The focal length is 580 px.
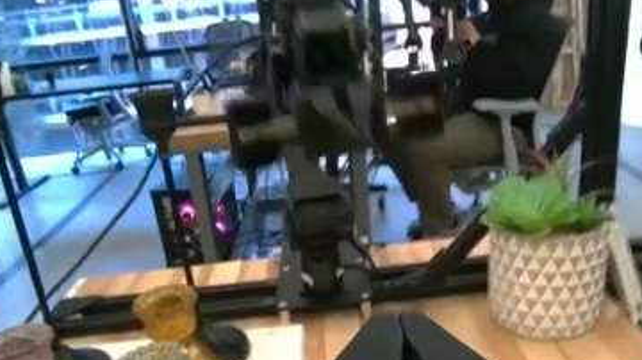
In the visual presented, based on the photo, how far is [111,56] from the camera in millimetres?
4492

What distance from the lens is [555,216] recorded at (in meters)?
0.647

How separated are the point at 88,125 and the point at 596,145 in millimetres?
4592

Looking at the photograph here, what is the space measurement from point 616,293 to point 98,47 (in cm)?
438.5

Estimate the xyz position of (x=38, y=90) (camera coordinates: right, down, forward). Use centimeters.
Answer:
(-211.8, -66.4, 452.7)

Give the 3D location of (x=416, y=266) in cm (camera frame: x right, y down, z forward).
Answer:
(14.2, 12.9, 84.3)

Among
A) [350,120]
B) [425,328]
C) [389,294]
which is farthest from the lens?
[389,294]

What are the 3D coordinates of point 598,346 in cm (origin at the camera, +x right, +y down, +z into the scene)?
(32.7, 19.6, 64.6)

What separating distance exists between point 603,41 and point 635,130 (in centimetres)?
455.4

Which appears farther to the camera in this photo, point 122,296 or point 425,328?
point 122,296

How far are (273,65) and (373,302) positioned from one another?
40.2 cm

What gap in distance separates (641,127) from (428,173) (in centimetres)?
334.8

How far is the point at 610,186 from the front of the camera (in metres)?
0.721

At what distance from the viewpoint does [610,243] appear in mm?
721

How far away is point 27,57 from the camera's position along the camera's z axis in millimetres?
4493

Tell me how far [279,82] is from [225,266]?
0.507 meters

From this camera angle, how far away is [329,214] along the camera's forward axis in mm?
768

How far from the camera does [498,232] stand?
26.95 inches

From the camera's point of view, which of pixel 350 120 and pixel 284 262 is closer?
pixel 350 120

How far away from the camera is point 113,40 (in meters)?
4.464

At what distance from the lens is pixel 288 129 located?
0.538 m

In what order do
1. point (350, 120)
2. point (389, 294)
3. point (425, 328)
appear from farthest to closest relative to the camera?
1. point (389, 294)
2. point (350, 120)
3. point (425, 328)
